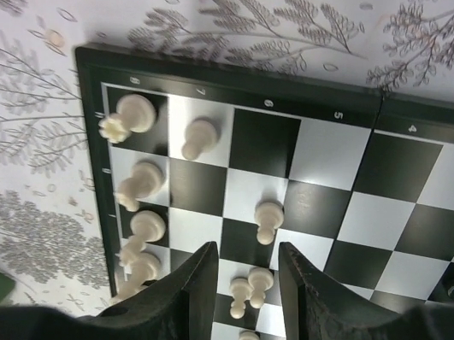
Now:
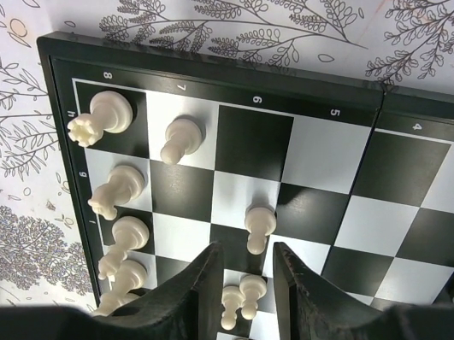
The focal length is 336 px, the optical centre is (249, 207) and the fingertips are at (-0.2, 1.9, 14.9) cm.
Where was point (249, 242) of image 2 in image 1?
[259, 233]
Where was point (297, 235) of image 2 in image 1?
[303, 229]
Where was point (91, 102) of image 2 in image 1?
[119, 104]
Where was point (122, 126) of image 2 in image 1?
[146, 127]
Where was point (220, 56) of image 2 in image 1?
[235, 65]
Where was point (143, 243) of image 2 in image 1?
[159, 236]
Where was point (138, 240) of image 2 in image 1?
[155, 232]
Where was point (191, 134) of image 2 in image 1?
[208, 134]
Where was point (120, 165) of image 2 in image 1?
[142, 162]
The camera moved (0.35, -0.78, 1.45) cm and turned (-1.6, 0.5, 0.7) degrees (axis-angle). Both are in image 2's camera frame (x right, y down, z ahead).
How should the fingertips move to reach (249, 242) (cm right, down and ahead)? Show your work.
Same point in image 1: (259, 233)
Lens distortion: small
Without the rotation = (259, 233) rotated by (1.6, -0.5, -0.7) degrees = (256, 223)
Shift in y = 223 - 242 = -19 px
Pixels from centre = 223 - 207 = 16 px
Depth = (focal length × move down - pixels from centre × move ahead) / shift = (336 × (-0.78) - 16 × 1.45) / (-19) = (-262.08 - 23.2) / (-19) = -285.28 / (-19) = 15.0 cm
Right of the camera = (x - centre x) × depth / focal length = (249 - 249) × 15.0 / 336 = 0.0 cm
Down from the camera = (y - centre y) × depth / focal length = (242 - 207) × 15.0 / 336 = 1.6 cm
From the fingertips = (right, down, depth) - fingertips = (0.0, 1.6, 15.0) - (-0.2, 1.9, 14.9) = (0.2, -0.3, 0.1) cm
Between the fingers? yes
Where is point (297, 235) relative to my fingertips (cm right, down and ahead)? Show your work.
Same point in image 1: (303, 229)
Lens distortion: small
Without the rotation = (303, 229) rotated by (1.6, -0.5, -0.7) degrees = (300, 219)
Shift in y = 219 - 235 = -16 px
Pixels from centre = 219 - 207 = 12 px
Depth = (focal length × move down - pixels from centre × move ahead) / shift = (336 × (-0.78) - 12 × 1.45) / (-16) = (-262.08 - 17.4) / (-16) = -279.48 / (-16) = 17.5 cm
Right of the camera = (x - centre x) × depth / focal length = (297 - 249) × 17.5 / 336 = 2.5 cm
Down from the camera = (y - centre y) × depth / focal length = (235 - 207) × 17.5 / 336 = 1.5 cm
From the fingertips = (right, down, depth) - fingertips = (2.5, 1.5, 17.5) - (-0.2, 1.9, 14.9) = (2.7, -0.4, 2.6) cm
Between the fingers? no
